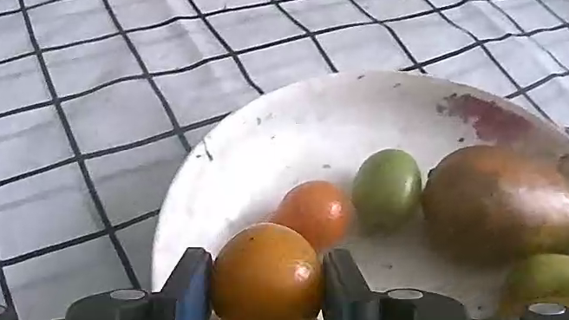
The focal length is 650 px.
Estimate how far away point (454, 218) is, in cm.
23.0
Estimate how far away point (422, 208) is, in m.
0.26
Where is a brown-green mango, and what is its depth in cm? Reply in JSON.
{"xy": [504, 204], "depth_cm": 22.6}
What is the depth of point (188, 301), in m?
0.12
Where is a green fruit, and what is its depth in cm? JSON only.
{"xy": [387, 188], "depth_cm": 24.3}
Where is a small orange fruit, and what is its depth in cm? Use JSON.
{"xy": [315, 214], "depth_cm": 23.2}
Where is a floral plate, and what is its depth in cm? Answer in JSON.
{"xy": [300, 130], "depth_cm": 27.2}
